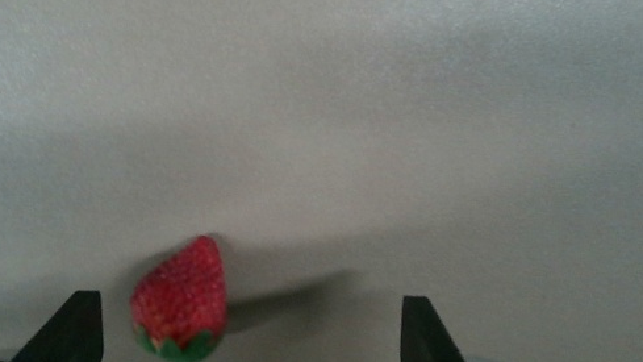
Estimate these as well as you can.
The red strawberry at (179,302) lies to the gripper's left.
